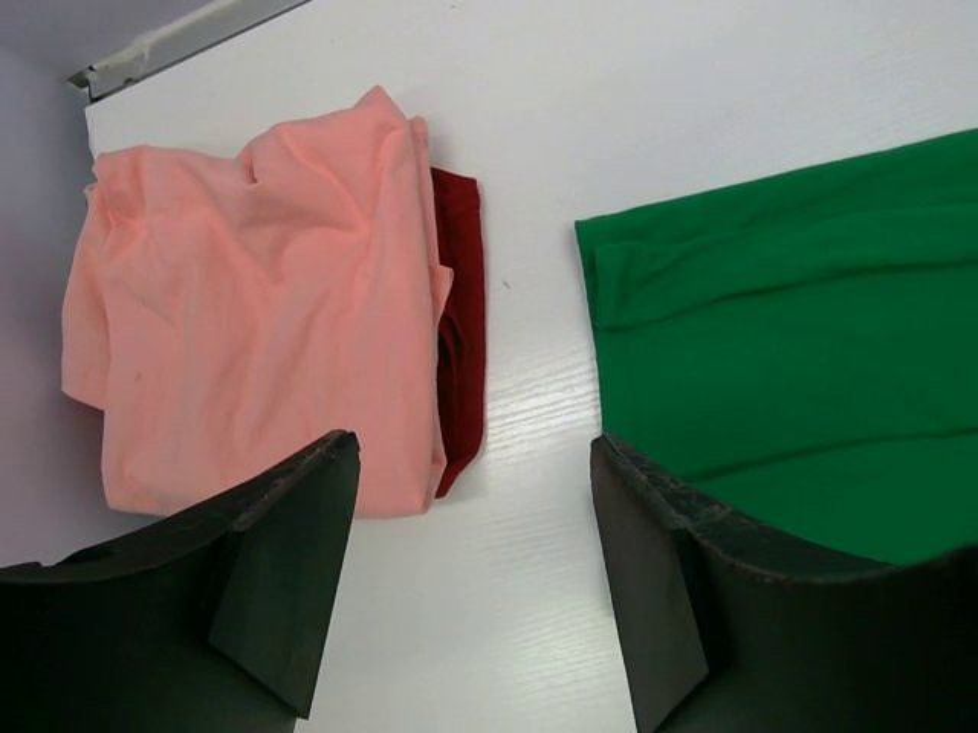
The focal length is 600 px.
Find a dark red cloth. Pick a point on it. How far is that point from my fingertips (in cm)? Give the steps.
Where the fingertips would meet: pixel (469, 440), depth ~ 14.9 cm
Dark red cloth: pixel (456, 191), depth ~ 37.5 cm
Ahead = object depth - fingertip depth = 37.5 - 14.9 = 22.6 cm
Right of the fingertips ~ -1.7 cm
Down from the fingertips ~ -13.1 cm
Distance = sqrt(ahead**2 + right**2 + down**2) = sqrt(22.6**2 + (-1.7)**2 + (-13.1)**2) = 26.2 cm
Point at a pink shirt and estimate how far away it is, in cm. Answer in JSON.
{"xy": [255, 297], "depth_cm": 36.9}
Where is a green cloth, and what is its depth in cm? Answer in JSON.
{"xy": [786, 319], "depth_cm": 33.6}
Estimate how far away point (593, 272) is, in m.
0.358
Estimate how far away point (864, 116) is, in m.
0.334
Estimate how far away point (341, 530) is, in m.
0.139
